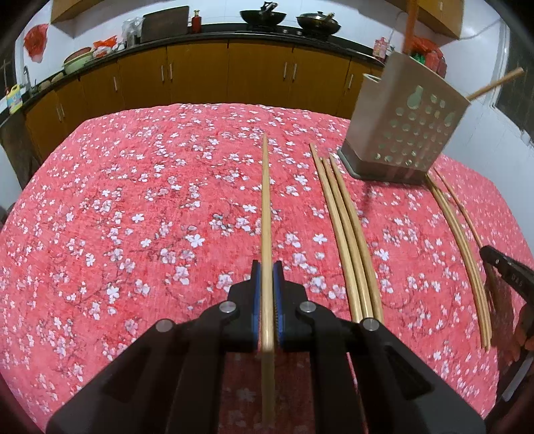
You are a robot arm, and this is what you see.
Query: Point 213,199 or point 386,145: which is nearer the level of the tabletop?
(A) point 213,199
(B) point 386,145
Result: A
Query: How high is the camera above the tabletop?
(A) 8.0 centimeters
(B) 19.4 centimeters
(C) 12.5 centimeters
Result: C
